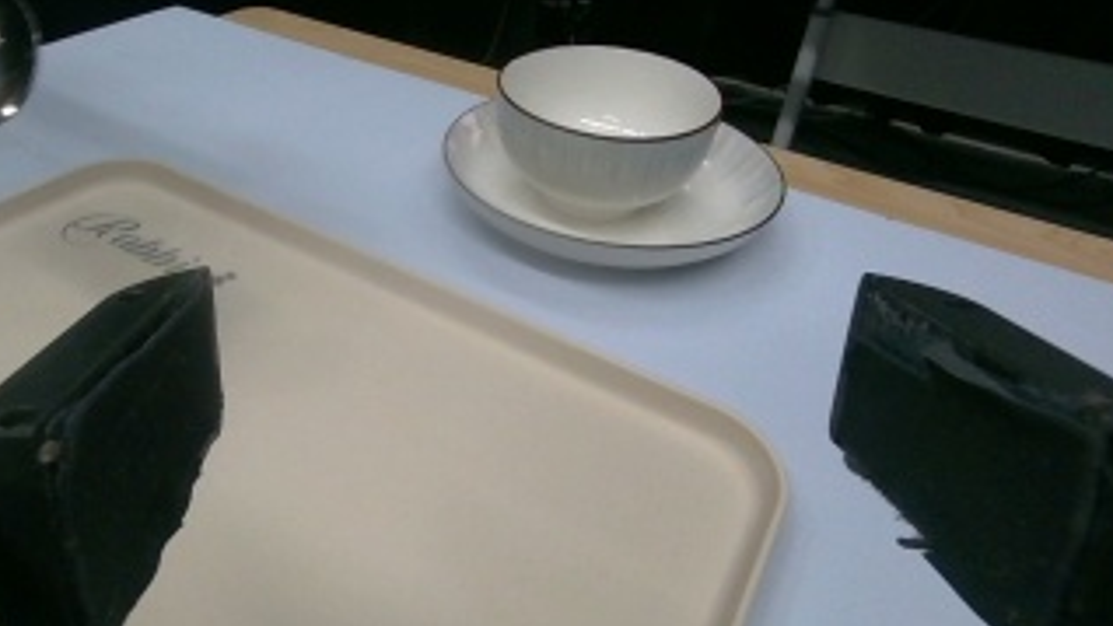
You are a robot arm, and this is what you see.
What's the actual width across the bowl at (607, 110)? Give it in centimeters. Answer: 10
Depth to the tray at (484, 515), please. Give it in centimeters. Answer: 26
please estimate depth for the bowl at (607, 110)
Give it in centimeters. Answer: 43
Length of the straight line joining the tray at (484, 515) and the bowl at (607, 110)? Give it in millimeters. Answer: 255
